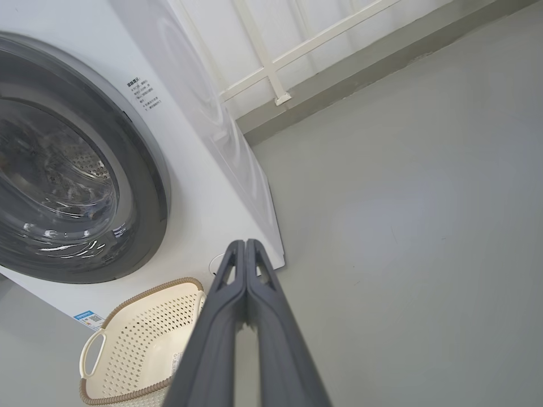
(1) Can you tell how far the spot at [100, 180] is from the camera?
Solution: ~483 millimetres
(2) How much distance separates the camera from the spot at [334, 190]?
Solution: ~783 millimetres
(3) So how far away from us is the spot at [373, 57] in this picture?
Solution: ~1128 millimetres
(4) Is the spot at [106, 144] set back farther from the camera than the spot at [260, 132]? Yes or no?
Solution: no
(5) What is the true 3D distance from the spot at [373, 57] to the spot at [100, 180]?
Solution: ~1091 millimetres
(6) Which one is closer up, the spot at [321, 25] or the spot at [153, 370]?
Solution: the spot at [153, 370]
